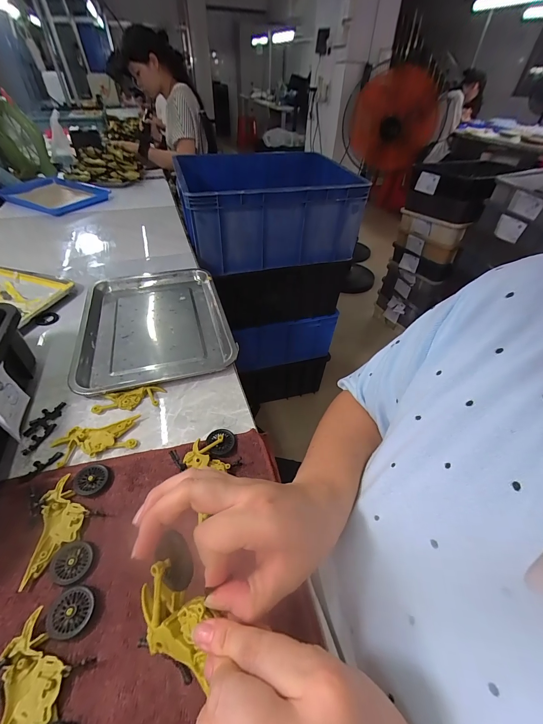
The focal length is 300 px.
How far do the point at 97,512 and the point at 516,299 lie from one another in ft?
1.441

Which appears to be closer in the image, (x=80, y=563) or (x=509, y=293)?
(x=509, y=293)

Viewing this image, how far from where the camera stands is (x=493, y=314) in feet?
0.714

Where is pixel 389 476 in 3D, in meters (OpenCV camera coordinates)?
(0.093, 0.090, 0.235)

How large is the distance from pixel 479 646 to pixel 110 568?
0.310 meters

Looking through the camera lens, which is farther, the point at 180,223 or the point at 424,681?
the point at 180,223

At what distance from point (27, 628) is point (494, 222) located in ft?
5.417

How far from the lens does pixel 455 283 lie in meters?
1.425

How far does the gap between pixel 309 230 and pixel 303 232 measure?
0.065 ft

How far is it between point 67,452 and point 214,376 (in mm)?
223

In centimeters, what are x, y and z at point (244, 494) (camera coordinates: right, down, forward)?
(-1.8, 8.6, 19.4)

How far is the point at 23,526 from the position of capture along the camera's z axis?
31.8 centimetres

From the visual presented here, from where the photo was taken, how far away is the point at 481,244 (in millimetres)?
1282

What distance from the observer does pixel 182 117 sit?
1.451m

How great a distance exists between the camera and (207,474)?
0.211 metres

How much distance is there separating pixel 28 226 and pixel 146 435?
3.825 feet

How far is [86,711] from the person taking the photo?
0.760 ft

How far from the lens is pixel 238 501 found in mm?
192

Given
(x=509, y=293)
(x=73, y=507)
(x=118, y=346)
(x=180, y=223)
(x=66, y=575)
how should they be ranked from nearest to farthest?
1. (x=509, y=293)
2. (x=66, y=575)
3. (x=73, y=507)
4. (x=118, y=346)
5. (x=180, y=223)

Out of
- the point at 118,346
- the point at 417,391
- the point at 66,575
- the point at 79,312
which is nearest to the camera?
the point at 417,391

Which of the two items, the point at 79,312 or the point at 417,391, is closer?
the point at 417,391

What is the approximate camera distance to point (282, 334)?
47.12 inches

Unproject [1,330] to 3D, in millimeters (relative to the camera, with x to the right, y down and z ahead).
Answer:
(-382, -44, 423)
